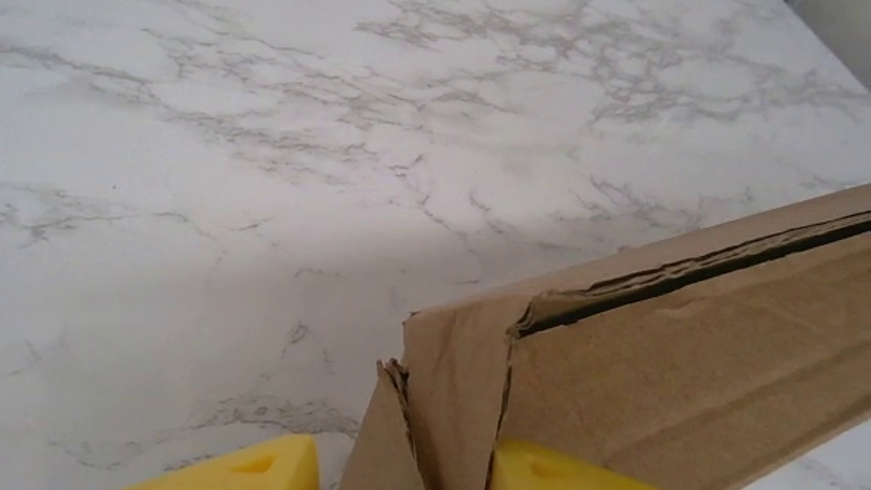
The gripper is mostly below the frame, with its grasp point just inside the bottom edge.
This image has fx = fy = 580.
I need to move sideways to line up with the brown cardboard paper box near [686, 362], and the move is 6.9 centimetres right.
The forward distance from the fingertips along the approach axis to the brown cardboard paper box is 4.7 centimetres.
